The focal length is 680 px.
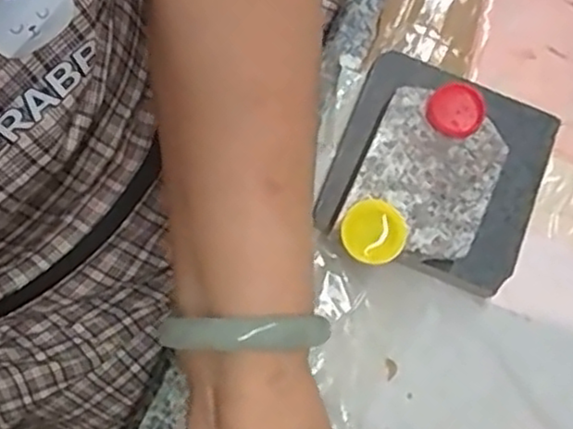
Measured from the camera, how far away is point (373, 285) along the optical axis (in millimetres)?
342

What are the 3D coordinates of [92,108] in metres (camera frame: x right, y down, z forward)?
(-0.084, -0.046, 0.291)

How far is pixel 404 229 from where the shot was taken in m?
0.312

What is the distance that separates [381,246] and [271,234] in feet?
0.233

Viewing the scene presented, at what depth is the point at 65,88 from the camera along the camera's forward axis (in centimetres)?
25.2

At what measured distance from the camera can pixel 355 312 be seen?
33.9 cm

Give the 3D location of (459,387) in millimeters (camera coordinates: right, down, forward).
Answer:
(84, 84, 340)

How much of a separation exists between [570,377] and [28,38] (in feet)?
0.966

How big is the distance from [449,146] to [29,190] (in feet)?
0.626

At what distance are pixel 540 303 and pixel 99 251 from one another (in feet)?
0.777

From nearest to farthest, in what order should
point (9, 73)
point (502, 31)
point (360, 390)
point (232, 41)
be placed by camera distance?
1. point (9, 73)
2. point (232, 41)
3. point (360, 390)
4. point (502, 31)

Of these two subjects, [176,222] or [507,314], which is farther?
[507,314]

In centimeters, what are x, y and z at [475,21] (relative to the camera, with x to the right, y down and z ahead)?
(10.6, -10.9, 38.6)

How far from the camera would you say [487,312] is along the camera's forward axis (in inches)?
13.68

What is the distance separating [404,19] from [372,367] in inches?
7.49

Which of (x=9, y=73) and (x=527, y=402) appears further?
(x=527, y=402)

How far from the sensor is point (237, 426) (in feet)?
0.810

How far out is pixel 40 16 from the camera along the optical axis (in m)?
0.229

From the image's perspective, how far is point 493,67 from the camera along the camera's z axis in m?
0.379

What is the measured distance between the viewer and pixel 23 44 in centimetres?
23.0

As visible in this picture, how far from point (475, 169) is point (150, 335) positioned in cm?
22.0

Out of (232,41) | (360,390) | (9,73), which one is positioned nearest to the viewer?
(9,73)

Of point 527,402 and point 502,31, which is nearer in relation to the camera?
point 527,402
